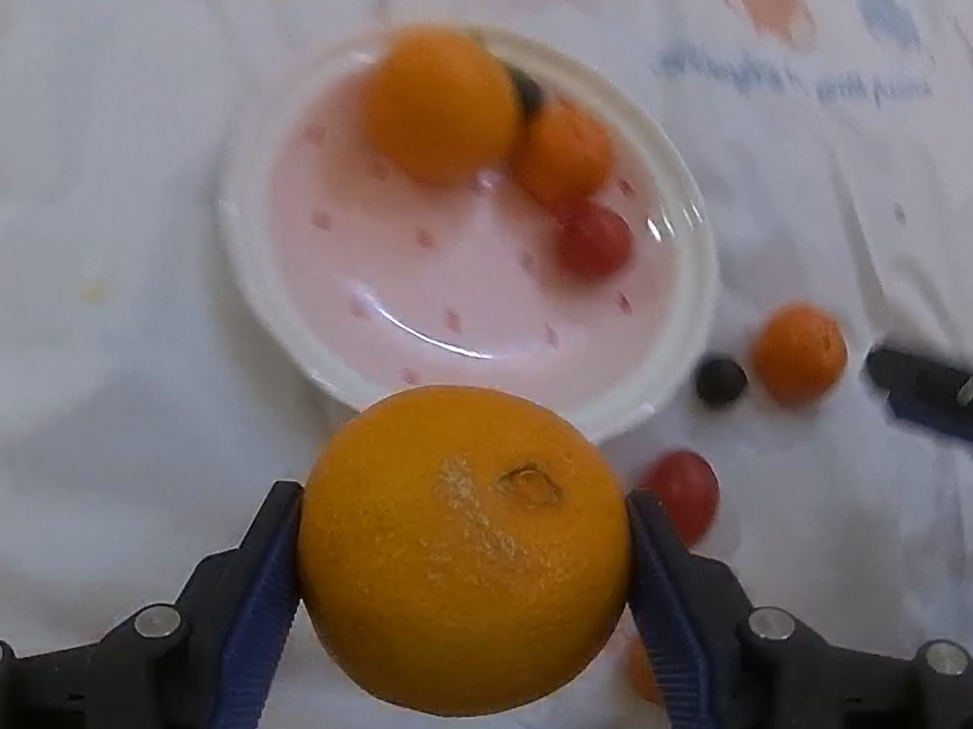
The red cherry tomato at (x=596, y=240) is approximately 0.03 meters in width.
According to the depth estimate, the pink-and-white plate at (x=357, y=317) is 0.23 meters from the camera.
